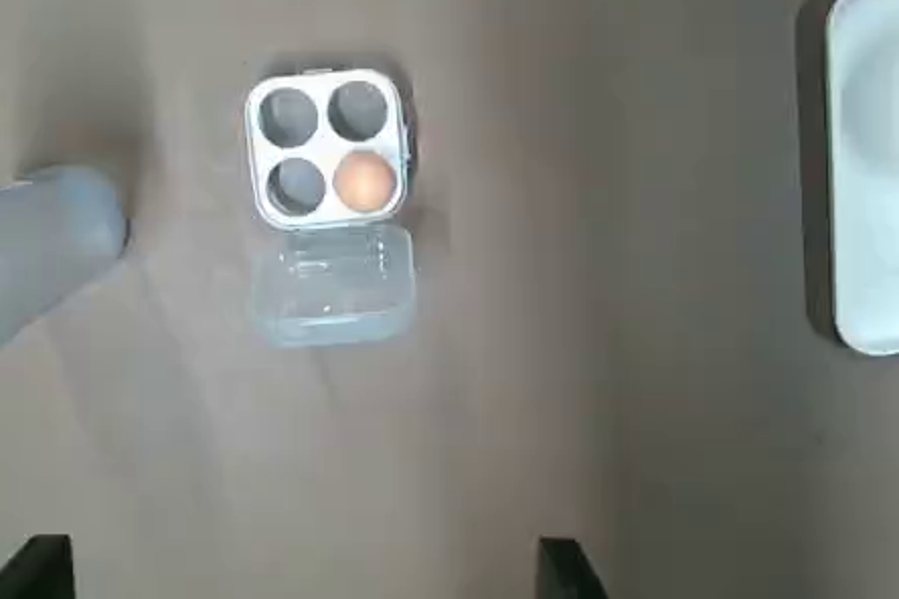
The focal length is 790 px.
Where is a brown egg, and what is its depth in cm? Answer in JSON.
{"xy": [363, 177], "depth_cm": 50.9}
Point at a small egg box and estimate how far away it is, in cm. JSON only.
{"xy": [310, 120], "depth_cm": 53.0}
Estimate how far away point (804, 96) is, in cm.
53.3
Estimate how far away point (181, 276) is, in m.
0.583
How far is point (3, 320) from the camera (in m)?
0.403
